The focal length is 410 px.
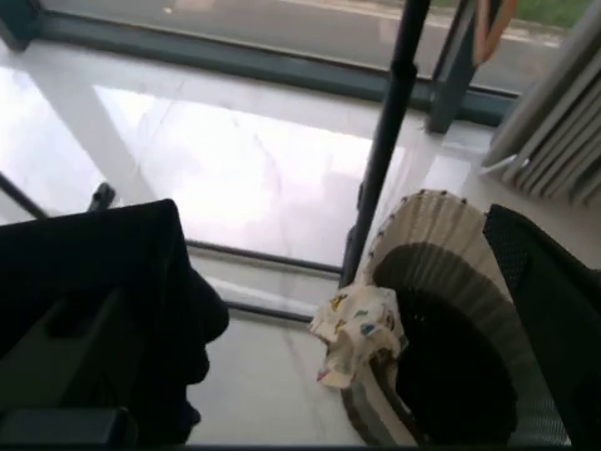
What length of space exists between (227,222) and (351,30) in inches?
25.47

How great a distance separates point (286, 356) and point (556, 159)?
83.5 cm

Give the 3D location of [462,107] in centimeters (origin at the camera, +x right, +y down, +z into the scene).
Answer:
(46.8, -34.2, 116.9)

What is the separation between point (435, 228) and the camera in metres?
0.706

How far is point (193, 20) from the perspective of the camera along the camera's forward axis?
4.093 feet

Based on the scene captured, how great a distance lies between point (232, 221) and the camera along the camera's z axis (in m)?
1.090

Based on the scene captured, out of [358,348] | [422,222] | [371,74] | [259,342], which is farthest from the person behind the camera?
[371,74]

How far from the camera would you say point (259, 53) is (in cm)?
126.1

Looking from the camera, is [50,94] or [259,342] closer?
[259,342]

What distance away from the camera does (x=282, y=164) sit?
115.9 centimetres

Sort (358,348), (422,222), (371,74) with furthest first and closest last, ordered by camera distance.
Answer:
(371,74) > (422,222) > (358,348)

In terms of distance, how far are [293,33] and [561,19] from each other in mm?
692

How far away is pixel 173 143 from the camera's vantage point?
1.181m

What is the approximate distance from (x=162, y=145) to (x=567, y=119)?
3.447ft

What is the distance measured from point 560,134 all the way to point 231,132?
0.861 metres

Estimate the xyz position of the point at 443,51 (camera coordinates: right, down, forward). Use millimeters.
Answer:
(394, -477, 1110)

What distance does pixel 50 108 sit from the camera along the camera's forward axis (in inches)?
48.12

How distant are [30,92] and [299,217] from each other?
93.6 cm

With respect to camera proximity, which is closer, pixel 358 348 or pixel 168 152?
pixel 358 348

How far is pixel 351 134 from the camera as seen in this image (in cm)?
120.0

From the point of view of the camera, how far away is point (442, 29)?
1083 mm

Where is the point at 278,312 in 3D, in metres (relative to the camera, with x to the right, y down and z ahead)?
(-0.053, 0.213, 0.992)

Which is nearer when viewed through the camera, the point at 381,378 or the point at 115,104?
the point at 381,378
